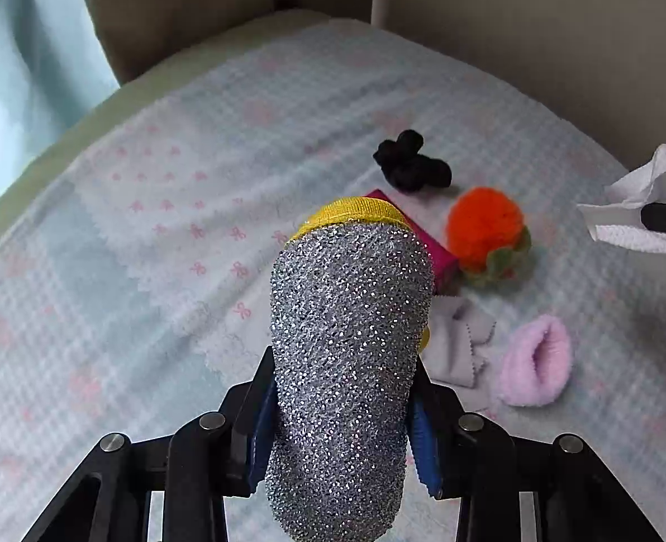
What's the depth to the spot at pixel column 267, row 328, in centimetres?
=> about 26.8 cm
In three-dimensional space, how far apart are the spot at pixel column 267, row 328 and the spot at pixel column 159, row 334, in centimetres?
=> about 9.5 cm
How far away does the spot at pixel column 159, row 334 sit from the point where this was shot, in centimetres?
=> about 26.0 cm
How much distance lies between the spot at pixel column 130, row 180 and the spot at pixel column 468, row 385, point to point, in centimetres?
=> about 38.5 cm
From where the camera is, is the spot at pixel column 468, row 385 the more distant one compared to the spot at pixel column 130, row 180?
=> no
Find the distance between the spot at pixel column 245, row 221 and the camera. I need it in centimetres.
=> about 30.2 cm
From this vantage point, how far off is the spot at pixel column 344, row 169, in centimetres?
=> about 32.8 cm
